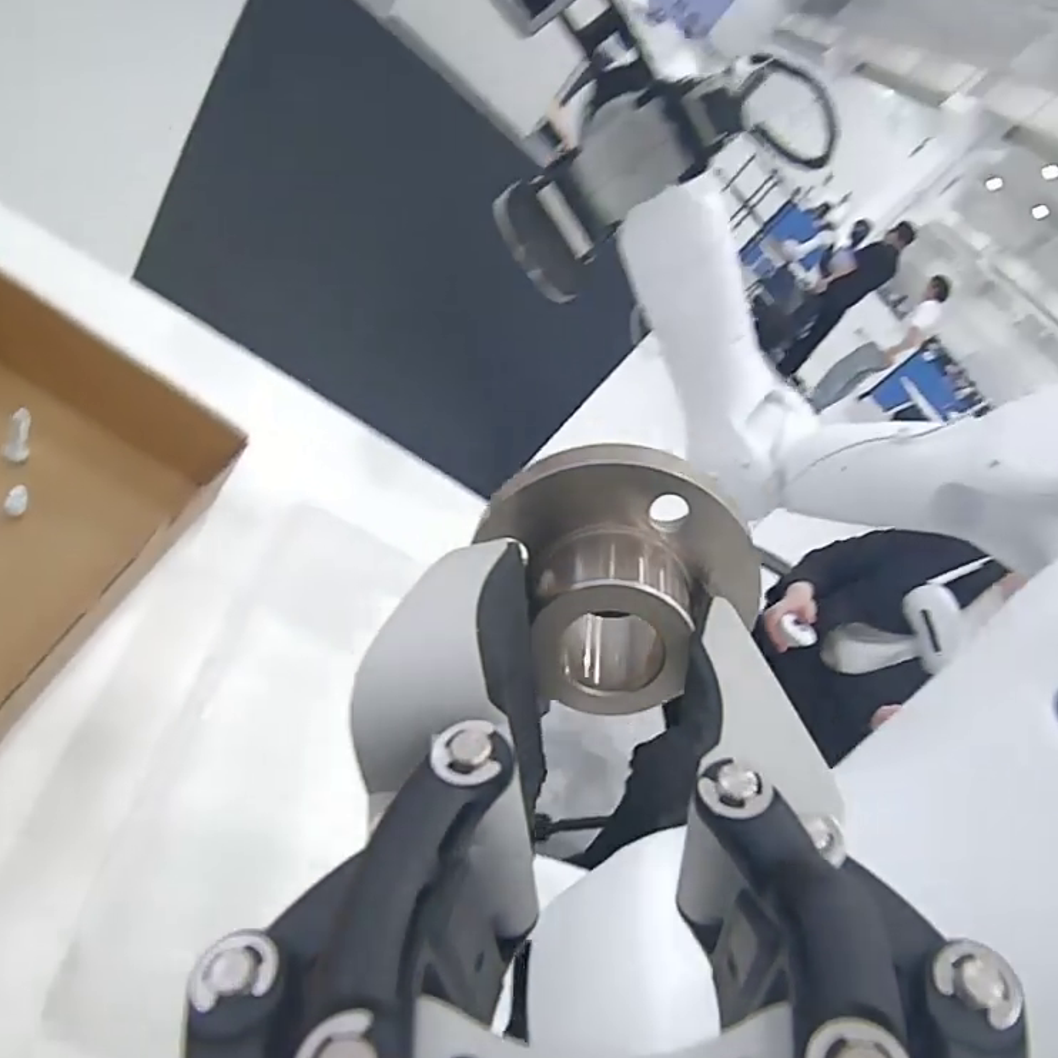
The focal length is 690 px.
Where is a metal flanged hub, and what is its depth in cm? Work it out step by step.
Position in the image: (630, 543)
Opposite edges: (532, 612), (741, 522)
Span in pixels = √((741 − 532)² + (612 − 522)²) = 228 px
Physical span ≈ 4.3 cm
Depth = focal length × physical span ÷ span in pixels = 690 × 4.3 ÷ 228 = 13.0 cm
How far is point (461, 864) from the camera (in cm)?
8.2
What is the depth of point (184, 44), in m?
2.398
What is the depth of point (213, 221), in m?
1.079
